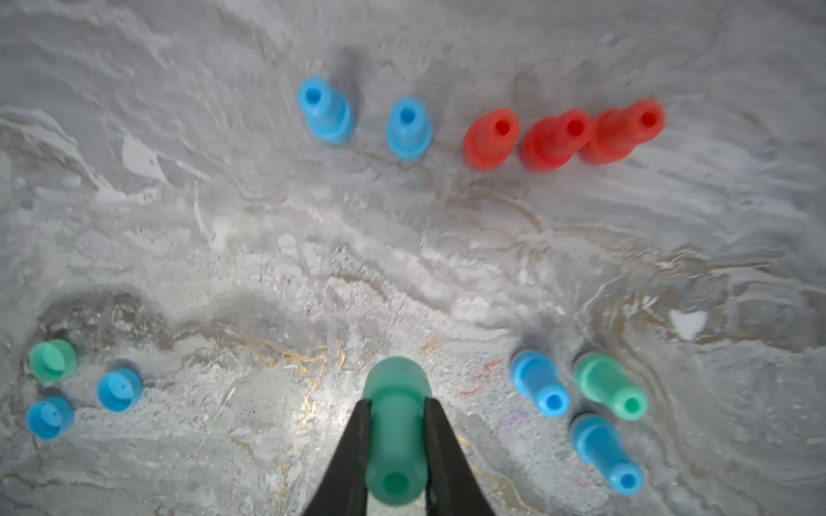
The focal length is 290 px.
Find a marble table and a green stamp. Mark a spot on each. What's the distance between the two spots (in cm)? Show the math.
Marble table: at (268, 250), depth ≈ 18.8 cm
Green stamp: at (610, 386), depth ≈ 15.5 cm
Offset across the image ≈ 20.9 cm
Depth offset = 18.8 − 15.5 = 3.3 cm
Total distance = √(offset across the image² + depth offset²) = √(20.9² + 3.3²) = 21.2 cm
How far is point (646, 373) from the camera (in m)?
0.180
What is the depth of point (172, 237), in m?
0.191
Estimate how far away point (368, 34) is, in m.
0.173
